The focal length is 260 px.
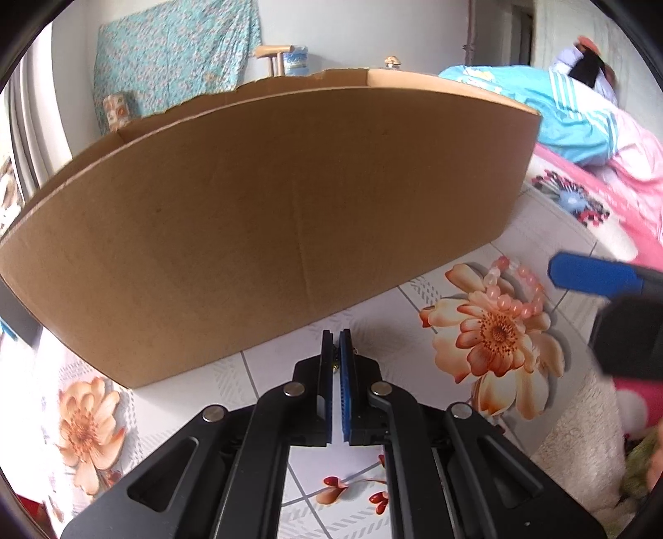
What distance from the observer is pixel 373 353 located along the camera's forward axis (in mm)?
126

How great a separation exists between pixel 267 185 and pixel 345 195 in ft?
0.093

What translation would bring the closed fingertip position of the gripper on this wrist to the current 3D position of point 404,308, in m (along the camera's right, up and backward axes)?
(0.043, 0.018, -0.014)

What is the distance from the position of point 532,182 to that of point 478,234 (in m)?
0.199

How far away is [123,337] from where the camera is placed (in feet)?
0.263

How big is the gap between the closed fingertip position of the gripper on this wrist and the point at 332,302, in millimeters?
23

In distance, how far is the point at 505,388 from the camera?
0.343 feet

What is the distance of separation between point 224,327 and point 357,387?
6.5 cm

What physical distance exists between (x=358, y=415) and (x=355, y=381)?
14 mm

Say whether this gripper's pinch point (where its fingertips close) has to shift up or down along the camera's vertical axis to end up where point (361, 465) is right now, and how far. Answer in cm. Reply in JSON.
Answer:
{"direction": "down", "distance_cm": 4.6}

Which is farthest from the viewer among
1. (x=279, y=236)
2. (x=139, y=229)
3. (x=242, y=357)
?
(x=242, y=357)

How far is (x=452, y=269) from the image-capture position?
0.531 ft

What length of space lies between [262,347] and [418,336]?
0.084 meters

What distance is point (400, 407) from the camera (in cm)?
6.8

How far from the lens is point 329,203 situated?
0.277ft

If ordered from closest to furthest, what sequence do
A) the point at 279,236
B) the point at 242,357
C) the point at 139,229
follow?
the point at 139,229
the point at 279,236
the point at 242,357

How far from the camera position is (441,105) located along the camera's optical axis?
0.229 ft

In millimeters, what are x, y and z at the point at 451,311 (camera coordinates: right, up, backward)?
(71, -19, -140)

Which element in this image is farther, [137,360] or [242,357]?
[242,357]

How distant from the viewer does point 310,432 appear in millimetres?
68

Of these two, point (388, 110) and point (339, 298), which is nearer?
point (388, 110)

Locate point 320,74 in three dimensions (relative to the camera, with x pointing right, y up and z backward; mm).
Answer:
(-13, 228, -215)

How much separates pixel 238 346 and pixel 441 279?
0.428 ft

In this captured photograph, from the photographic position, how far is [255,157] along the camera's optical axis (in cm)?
6.1

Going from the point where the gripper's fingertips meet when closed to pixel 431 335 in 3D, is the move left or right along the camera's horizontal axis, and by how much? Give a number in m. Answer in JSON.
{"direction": "right", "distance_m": 0.055}

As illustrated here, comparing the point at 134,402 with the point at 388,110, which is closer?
the point at 388,110

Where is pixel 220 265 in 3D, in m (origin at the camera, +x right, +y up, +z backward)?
(-0.038, 0.005, -0.082)
